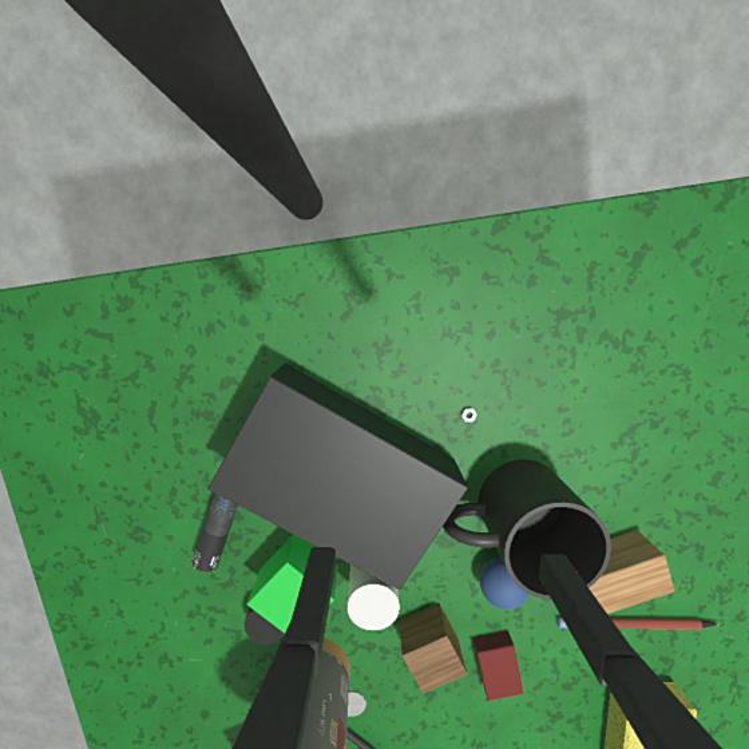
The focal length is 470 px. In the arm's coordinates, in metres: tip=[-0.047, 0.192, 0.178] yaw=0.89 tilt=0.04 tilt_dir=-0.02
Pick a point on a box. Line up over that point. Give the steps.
Box: at (340, 476)
Where the gripper would land: (394, 387)
Gap right in the picture ≈ -0.039 m
Gap up in the picture ≈ -0.051 m
Picture right, in the arm's axes = (cos(yaw), sin(yaw)) = (cos(0.89), sin(0.89)) = (0.629, 0.777)
Picture up, in the arm's axes = (-sin(yaw), cos(yaw)) = (-0.777, 0.629)
Move = gap right × picture right + gap up × picture up = -0.039 × (0.629, 0.777) + (-0.051) × (-0.777, 0.629) = (0.015, -0.062) m
New position = tip + move = (-0.047, 0.192) + (0.015, -0.062) = (-0.032, 0.130) m
Distance to move = √(0.015² + (-0.062)²) = 0.064 m
Already lined up (within 0.02 m)? 0.064 ≥ 0.02, so no
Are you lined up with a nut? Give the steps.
Nut: at (471, 417)
Where the gripper would land: (394, 387)
Gap right in the picture ≈ 0.062 m
Gap up in the picture ≈ -0.022 m
Picture right, in the arm's axes = (cos(yaw), sin(yaw)) = (cos(0.89), sin(0.89)) = (0.629, 0.777)
Picture up, in the arm's axes = (-sin(yaw), cos(yaw)) = (-0.777, 0.629)
Move = gap right × picture right + gap up × picture up = 0.062 × (0.629, 0.777) + (-0.022) × (-0.777, 0.629) = (0.056, 0.034) m
New position = tip + move = (-0.047, 0.192) + (0.056, 0.034) = (0.009, 0.226) m
Distance to move = √(0.056² + 0.034²) = 0.066 m
Lined up (within 0.02 m)? 0.066 ≥ 0.02, so no
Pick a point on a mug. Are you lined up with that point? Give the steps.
Mug: at (542, 531)
Where the gripper would land: (394, 387)
Gap right in the picture ≈ 0.127 m
Gap up in the picture ≈ -0.119 m
Picture right, in the arm's axes = (cos(yaw), sin(yaw)) = (cos(0.89), sin(0.89)) = (0.629, 0.777)
Picture up, in the arm's axes = (-sin(yaw), cos(yaw)) = (-0.777, 0.629)
Move = gap right × picture right + gap up × picture up = 0.127 × (0.629, 0.777) + (-0.119) × (-0.777, 0.629) = (0.172, 0.024) m
New position = tip + move = (-0.047, 0.192) + (0.172, 0.024) = (0.125, 0.216) m
Distance to move = √(0.172² + 0.024²) = 0.174 m
Lined up (within 0.02 m)? 0.174 ≥ 0.02, so no
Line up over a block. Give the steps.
Block: at (282, 582)
Where the gripper would land: (394, 387)
Gap right in the picture ≈ -0.081 m
Gap up in the picture ≈ -0.139 m
Picture right, in the arm's axes = (cos(yaw), sin(yaw)) = (cos(0.89), sin(0.89)) = (0.629, 0.777)
Picture up, in the arm's axes = (-sin(yaw), cos(yaw)) = (-0.777, 0.629)
Move = gap right × picture right + gap up × picture up = -0.081 × (0.629, 0.777) + (-0.139) × (-0.777, 0.629) = (0.057, -0.150) m
New position = tip + move = (-0.047, 0.192) + (0.057, -0.150) = (0.010, 0.042) m
Distance to move = √(0.057² + (-0.150)²) = 0.160 m
Already lined up (within 0.02 m)? 0.160 ≥ 0.02, so no
